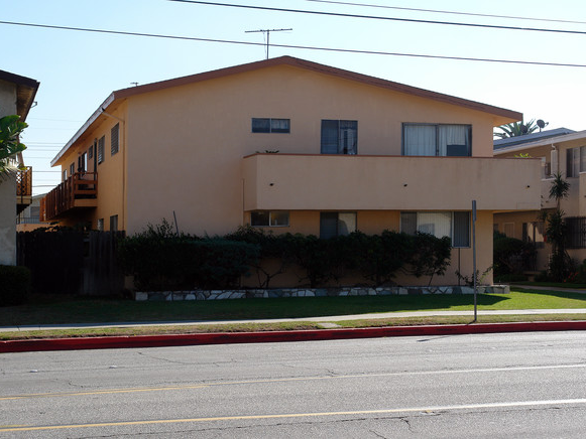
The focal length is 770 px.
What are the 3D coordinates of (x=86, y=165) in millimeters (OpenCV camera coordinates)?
(-8965, -2340, 33152)

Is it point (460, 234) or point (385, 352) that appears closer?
point (385, 352)

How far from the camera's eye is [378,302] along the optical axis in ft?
70.0

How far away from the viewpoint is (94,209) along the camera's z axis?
3080 centimetres

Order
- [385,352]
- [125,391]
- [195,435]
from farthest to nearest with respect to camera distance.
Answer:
[385,352] → [125,391] → [195,435]

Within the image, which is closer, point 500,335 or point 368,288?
point 500,335

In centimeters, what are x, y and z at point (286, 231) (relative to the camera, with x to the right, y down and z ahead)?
(-19, 37, 2464)

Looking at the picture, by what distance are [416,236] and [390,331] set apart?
30.2ft

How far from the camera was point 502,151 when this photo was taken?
35.9 metres

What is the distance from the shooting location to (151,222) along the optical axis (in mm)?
23765

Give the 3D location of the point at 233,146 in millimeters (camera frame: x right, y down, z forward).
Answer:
(-1898, -2332, 24433)

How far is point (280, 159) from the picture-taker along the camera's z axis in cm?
2337

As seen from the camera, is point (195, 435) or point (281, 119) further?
point (281, 119)

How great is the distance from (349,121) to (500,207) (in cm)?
569

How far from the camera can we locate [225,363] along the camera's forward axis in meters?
11.7

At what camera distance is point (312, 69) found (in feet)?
81.6

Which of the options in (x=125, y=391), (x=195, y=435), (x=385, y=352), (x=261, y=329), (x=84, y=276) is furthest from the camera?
(x=84, y=276)

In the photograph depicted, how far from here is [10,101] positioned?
20.8 meters

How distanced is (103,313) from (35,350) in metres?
4.60

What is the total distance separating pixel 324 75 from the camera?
25.2 m

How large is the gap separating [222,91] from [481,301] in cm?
1030

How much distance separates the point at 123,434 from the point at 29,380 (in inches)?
146

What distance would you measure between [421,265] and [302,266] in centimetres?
387
